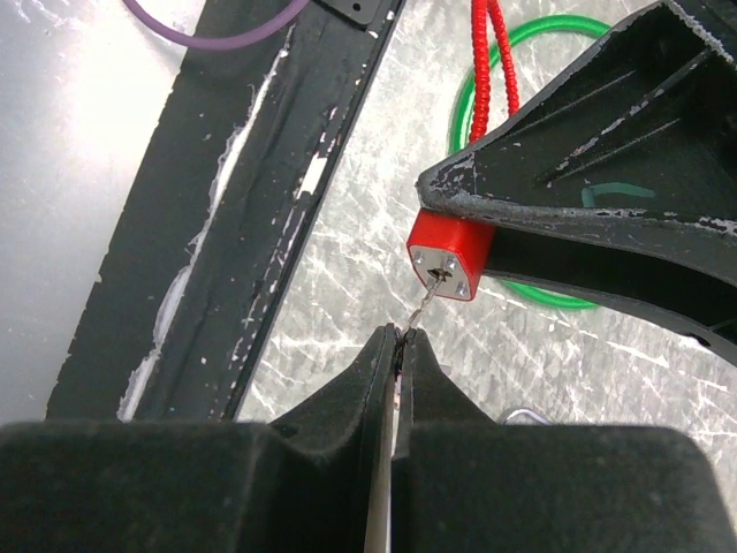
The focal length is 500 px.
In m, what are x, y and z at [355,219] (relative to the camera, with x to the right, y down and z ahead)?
(-0.010, -0.047, 0.412)

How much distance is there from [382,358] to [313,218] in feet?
0.986

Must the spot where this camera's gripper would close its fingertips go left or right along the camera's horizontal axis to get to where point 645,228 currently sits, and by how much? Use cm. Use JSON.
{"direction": "right", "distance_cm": 5.1}

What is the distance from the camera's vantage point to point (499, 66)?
425 mm

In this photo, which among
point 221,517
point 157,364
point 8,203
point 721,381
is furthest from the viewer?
point 721,381

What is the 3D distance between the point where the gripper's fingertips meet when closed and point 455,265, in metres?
0.027

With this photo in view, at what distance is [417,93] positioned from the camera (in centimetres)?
41.1

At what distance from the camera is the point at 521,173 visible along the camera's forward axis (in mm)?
133

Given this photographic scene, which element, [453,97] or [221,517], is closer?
[221,517]

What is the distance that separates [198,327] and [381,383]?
318mm

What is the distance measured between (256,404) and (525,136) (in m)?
0.337

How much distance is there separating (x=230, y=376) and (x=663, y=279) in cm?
33.7

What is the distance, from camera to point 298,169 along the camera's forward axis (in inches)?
15.51

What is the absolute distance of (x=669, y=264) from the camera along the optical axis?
13.4cm

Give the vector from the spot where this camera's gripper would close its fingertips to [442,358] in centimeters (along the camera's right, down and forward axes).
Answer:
(5.9, 5.7, 30.4)

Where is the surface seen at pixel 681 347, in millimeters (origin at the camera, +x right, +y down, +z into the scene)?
(359, 82, 539)

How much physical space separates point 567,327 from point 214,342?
33.1cm

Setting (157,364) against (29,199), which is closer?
(29,199)

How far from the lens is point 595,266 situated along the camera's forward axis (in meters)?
0.146

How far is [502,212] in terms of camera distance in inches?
5.13

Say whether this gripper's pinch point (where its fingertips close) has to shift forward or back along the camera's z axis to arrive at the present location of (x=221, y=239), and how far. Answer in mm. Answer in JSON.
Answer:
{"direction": "forward", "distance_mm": 235}

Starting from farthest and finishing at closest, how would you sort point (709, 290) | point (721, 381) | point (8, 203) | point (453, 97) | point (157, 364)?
point (721, 381), point (453, 97), point (157, 364), point (8, 203), point (709, 290)

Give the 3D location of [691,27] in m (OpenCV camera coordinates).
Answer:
(0.074, -0.057, 0.106)

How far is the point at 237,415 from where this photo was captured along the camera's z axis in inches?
16.07

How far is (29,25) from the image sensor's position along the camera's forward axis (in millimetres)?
333

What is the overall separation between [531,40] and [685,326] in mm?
379
